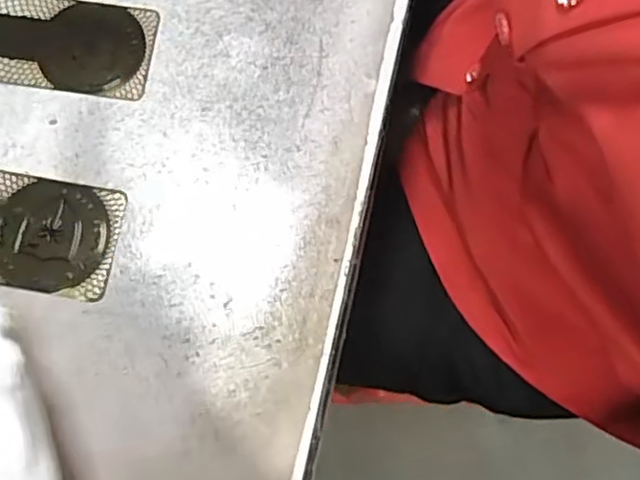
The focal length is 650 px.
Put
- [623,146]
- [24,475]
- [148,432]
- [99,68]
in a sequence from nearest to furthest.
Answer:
[24,475]
[623,146]
[148,432]
[99,68]

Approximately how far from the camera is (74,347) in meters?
0.254

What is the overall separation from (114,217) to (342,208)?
0.321 ft

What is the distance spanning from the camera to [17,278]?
0.258 meters

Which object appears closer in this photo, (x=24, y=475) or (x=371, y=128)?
(x=24, y=475)

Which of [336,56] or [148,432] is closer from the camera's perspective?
[148,432]

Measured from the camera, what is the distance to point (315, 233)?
0.276m

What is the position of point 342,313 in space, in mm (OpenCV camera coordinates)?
(8, 30, 273)

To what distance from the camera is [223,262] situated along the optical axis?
0.886 ft

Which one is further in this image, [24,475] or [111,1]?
[111,1]

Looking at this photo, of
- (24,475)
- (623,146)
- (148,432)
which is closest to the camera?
(24,475)

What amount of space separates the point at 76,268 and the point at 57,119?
70 millimetres

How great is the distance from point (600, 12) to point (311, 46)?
0.137 m

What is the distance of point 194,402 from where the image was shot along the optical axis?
25.3 centimetres

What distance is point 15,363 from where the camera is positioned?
18.1cm

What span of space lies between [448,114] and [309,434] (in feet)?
0.762

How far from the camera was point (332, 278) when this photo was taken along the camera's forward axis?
10.80 inches

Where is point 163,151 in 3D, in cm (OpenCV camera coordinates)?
(-7.0, -3.9, 28.0)

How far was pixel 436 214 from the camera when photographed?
1.436 ft

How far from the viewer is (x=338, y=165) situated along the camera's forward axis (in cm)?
28.5

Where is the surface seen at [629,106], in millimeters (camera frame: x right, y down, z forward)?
(87, -38, 194)

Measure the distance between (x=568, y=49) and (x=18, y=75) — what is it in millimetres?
228

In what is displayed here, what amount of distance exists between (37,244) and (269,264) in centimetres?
9.8
